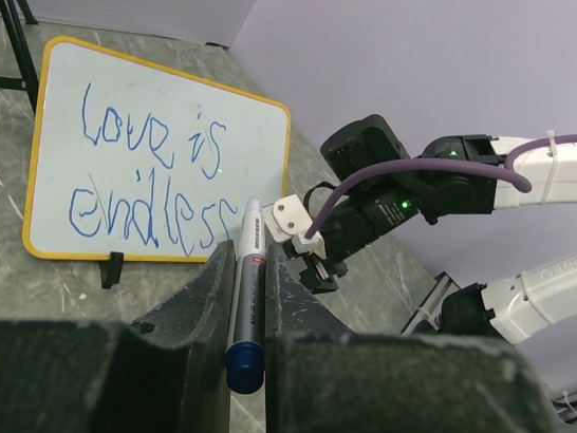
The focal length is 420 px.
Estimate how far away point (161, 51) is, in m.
0.800
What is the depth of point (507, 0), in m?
0.669
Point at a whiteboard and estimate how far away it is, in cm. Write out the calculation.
Location: (152, 154)
Opposite edges: (33, 145), (285, 174)
Apparent span = √((285 - 33)² + (174 - 145)²) = 254 px
Actual span ≈ 29.0 cm
Depth = focal length · actual span / apparent span = 420 · 29.0 / 254 = 48.0 cm
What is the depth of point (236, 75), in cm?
91.6
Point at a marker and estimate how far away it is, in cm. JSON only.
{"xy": [244, 357], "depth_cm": 9.4}
